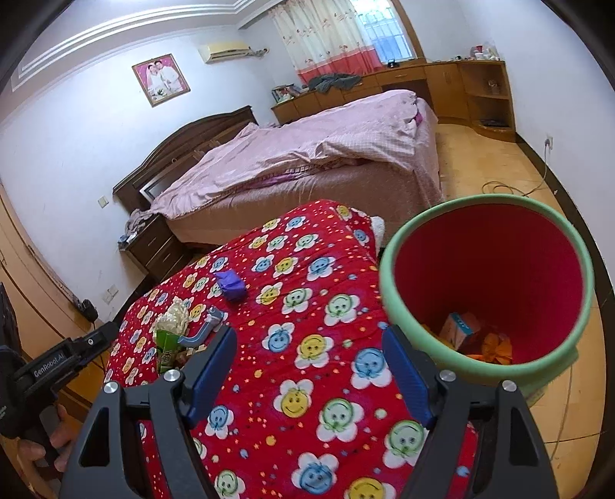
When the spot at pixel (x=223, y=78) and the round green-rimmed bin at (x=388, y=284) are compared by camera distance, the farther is the spot at pixel (x=223, y=78).
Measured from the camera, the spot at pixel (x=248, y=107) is 264.0 cm away.
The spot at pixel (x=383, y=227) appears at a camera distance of 50.9 cm.
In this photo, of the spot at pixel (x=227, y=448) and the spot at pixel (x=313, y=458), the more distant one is the spot at pixel (x=227, y=448).
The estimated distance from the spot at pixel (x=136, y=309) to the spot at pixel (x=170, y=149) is 219.7 cm.
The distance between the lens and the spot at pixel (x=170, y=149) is 191.0 cm.
